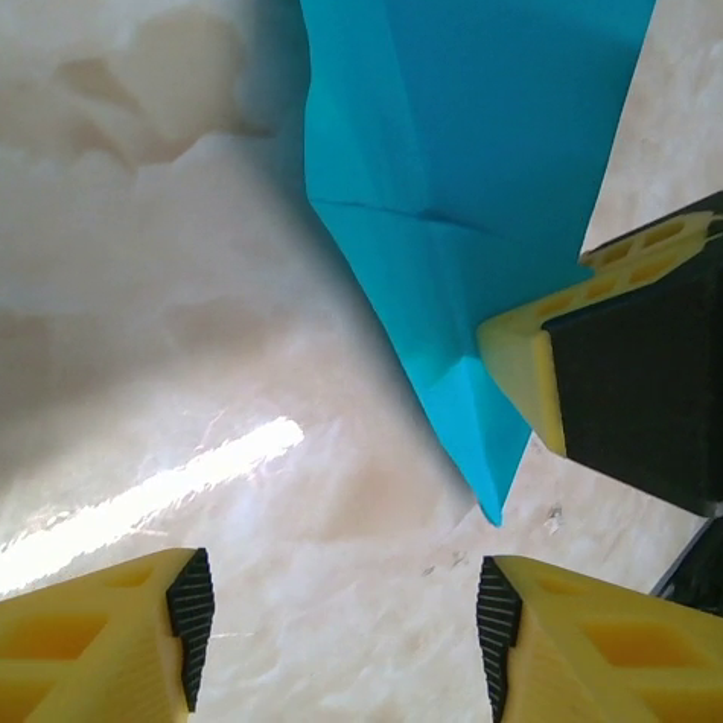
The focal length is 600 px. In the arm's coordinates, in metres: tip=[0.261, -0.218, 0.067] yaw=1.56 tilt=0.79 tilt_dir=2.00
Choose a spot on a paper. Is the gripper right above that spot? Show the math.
Paper: pixel (474, 160)
Going straight down, the gripper lands at: (181, 488)
Offset right in the image ≈ 0.065 m
Offset up in the image ≈ 0.075 m
Image right, in the arm's axes = (cos(yaw), sin(yaw)) = (cos(1.56), sin(1.56)) = (0.011, 1.000)
Image up, in the arm's axes = (-sin(yaw), cos(yaw)) = (-1.000, 0.011)
Move = offset right * image right + offset up * image up = 0.065 * (0.011, 1.000) + 0.075 * (-1.000, 0.011) = (-0.074, 0.066) m
New position = tip + move = (0.261, -0.218) + (-0.074, 0.066) = (0.187, -0.152) m
Length of the move = sqrt((-0.074)^2 + 0.066^2) = 0.099 m
Lined up (within 0.02 m)? 0.099 >= 0.02, so no
